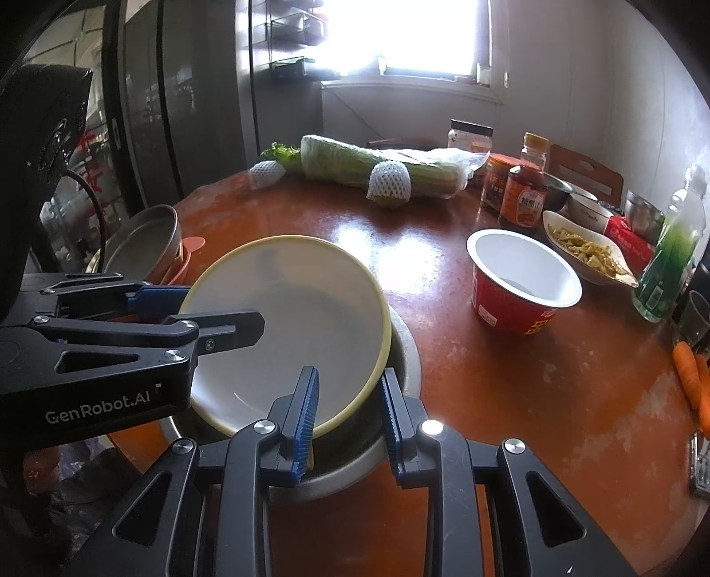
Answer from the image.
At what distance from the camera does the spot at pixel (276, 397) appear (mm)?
It's 146 millimeters away.

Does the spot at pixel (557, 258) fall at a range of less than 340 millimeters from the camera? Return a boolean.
True

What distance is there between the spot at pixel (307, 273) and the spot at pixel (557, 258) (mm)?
Roughly 224 millimeters.

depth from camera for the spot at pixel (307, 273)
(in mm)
The spot at pixel (307, 273) sits about 163 millimeters away.

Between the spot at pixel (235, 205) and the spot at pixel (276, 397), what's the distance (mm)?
My estimate is 380 millimeters.

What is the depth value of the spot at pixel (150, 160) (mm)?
I'd estimate 1015 millimeters.

